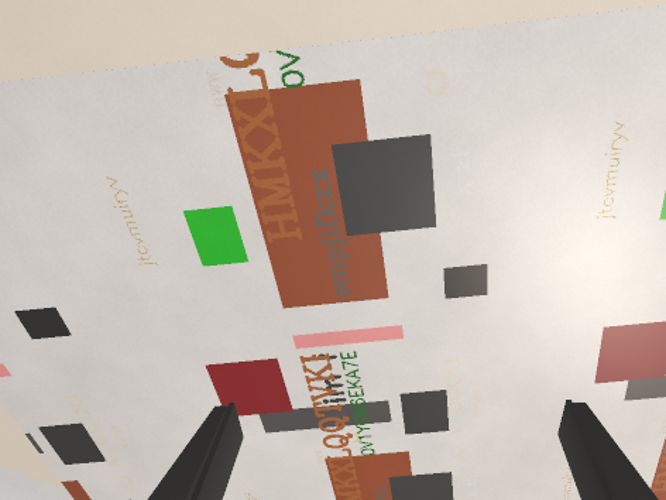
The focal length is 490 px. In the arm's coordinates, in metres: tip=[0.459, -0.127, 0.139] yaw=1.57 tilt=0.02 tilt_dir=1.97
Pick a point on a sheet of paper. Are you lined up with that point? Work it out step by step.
Sheet of paper: at (405, 259)
Going straight down, the gripper lands at: (397, 324)
Offset right in the image ~ 0.003 m
Offset up in the image ~ 0.026 m
Image right, in the arm's axes = (cos(yaw), sin(yaw)) = (cos(1.57), sin(1.57)) = (0.001, 1.000)
Image up, in the arm's axes = (-sin(yaw), cos(yaw)) = (-1.000, 0.001)
Move = offset right * image right + offset up * image up = 0.003 * (0.001, 1.000) + 0.026 * (-1.000, 0.001) = (-0.026, 0.003) m
New position = tip + move = (0.459, -0.127) + (-0.026, 0.003) = (0.433, -0.124) m
Length of the move = sqrt((-0.026)**2 + 0.003**2) = 0.026 m
Lined up (within 0.02 m)? 0.026 >= 0.02, so no
